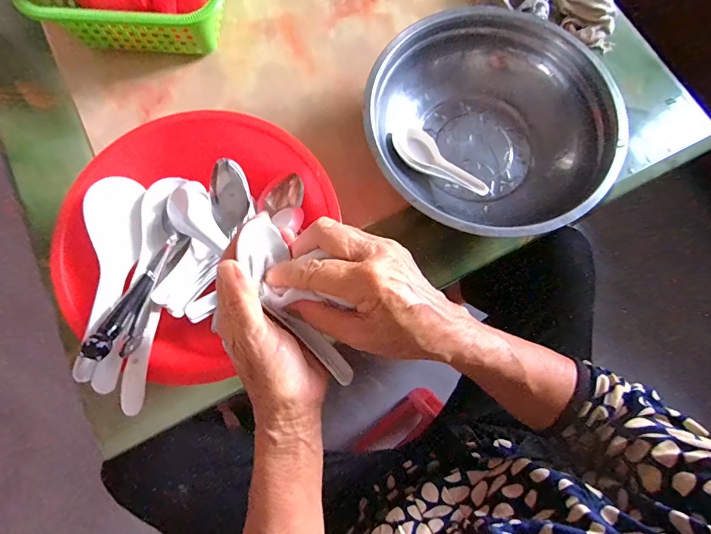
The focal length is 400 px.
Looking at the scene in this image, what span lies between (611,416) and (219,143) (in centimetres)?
41.4

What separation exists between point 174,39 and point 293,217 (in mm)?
267

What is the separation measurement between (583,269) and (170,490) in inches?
21.93

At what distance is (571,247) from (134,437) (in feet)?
1.831

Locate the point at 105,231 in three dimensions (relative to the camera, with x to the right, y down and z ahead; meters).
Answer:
(-0.222, -0.032, 0.352)

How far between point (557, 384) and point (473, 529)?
0.388ft

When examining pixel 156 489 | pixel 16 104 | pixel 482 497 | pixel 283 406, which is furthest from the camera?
pixel 16 104

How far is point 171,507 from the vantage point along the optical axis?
1.400ft

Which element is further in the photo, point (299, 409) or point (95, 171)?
point (95, 171)

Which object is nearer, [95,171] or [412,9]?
[95,171]

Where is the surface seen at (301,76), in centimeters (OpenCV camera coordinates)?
(-6.8, -23.6, 49.1)

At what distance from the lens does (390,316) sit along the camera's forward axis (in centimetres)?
23.9

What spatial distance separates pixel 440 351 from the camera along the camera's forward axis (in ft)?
0.827

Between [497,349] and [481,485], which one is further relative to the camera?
[481,485]

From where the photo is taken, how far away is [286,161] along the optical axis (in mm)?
387

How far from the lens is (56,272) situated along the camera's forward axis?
345 mm

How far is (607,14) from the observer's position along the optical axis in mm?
482

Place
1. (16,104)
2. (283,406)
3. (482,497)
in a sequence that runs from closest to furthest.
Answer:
(283,406), (482,497), (16,104)

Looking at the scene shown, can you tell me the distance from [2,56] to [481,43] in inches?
22.96

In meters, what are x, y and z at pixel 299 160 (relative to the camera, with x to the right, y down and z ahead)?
(-0.054, -0.102, 0.381)

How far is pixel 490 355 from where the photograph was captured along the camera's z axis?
10.46 inches

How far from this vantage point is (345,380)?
27.8 cm

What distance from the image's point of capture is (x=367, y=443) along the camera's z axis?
0.816 metres
